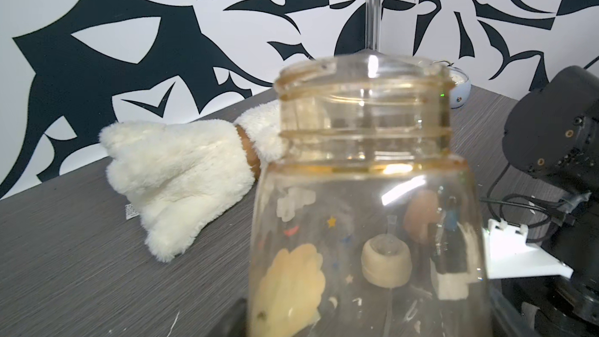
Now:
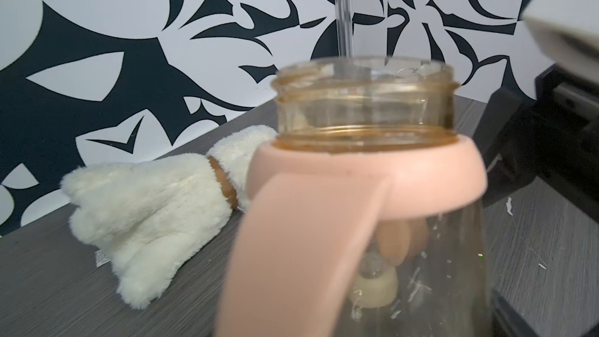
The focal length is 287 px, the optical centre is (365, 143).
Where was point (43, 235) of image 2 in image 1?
[79, 185]
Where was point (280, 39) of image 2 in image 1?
[309, 17]
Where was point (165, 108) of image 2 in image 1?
[195, 76]
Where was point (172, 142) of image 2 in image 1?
[199, 110]
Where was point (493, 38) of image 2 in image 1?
[529, 32]
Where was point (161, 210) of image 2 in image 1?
[189, 170]
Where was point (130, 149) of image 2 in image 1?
[160, 113]
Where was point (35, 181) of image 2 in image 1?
[74, 134]
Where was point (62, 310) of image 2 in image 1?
[94, 255]
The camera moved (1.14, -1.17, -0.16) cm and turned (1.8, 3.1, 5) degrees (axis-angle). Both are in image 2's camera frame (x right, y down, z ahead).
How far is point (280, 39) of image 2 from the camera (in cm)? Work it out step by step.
In image 1: (309, 17)
Lens distortion: small, but non-square pixels can throw off triangulation
Depth ≈ 73.2 cm
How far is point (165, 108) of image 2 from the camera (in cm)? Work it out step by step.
In image 1: (195, 76)
Lens distortion: small
Corrected for the turn = (195, 76) rotated by (-1.8, -3.1, -5) degrees = (169, 99)
Disparity in y = 99 − 108 = -9 px, too small to triangulate
Depth ≈ 55.3 cm
